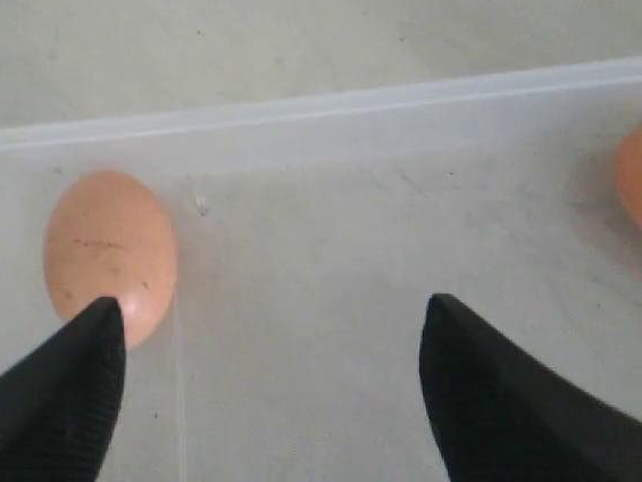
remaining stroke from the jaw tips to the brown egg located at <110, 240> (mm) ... 53
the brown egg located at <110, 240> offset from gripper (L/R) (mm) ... left 49
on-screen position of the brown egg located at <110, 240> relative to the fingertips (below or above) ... above
